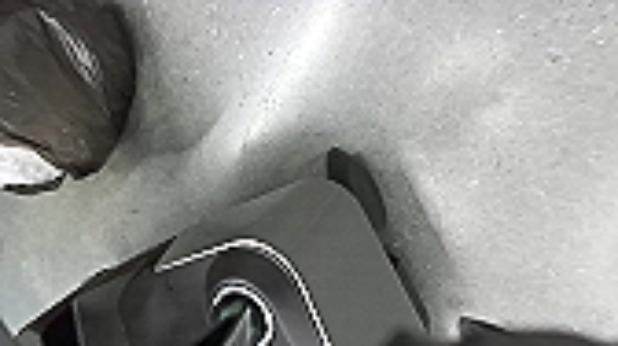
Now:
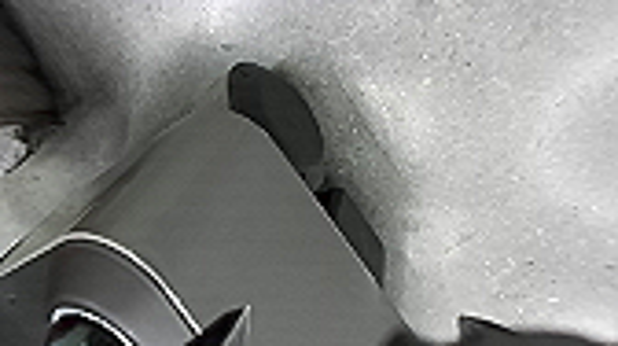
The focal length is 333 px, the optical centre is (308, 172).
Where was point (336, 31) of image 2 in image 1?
[405, 134]
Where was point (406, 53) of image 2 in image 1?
[460, 158]
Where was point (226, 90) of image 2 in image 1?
[325, 166]
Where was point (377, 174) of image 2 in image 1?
[427, 252]
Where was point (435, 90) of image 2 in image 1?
[482, 189]
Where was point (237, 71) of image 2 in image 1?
[332, 156]
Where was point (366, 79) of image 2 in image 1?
[425, 173]
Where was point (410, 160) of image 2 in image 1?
[457, 243]
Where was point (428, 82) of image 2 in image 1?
[477, 183]
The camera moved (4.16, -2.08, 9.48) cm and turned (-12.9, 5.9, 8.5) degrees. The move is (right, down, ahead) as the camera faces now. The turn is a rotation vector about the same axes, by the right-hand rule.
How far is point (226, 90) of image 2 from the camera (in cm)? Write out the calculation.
In image 1: (325, 166)
Lens distortion: small
With the camera's turn undone = (325, 166) rotated by (12.9, -5.9, -8.5) degrees = (284, 90)
Shift in x = 284 − 226 = 58 px
Pixels from centre = 284 − 308 = -24 px
Depth = (focal length × move right − pixels from centre × move ahead) / shift = (333 × 4.16 − (-24) × 9.48) / 58 = (1385.28 − (-227.52)) / 58 = 1612.8 / 58 = 27.8 cm
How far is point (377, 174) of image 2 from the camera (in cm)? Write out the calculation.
In image 1: (427, 252)
Lens distortion: small
With the camera's turn undone = (427, 252) rotated by (12.9, -5.9, -8.5) degrees = (392, 160)
Shift in x = 392 − 377 = 15 px
Pixels from centre = 392 − 308 = 84 px
Depth = (focal length × move right − pixels from centre × move ahead) / shift = (333 × 4.16 − 84 × 9.48) / 15 = (1385.28 − 796.32) / 15 = 588.96 / 15 = 39.3 cm
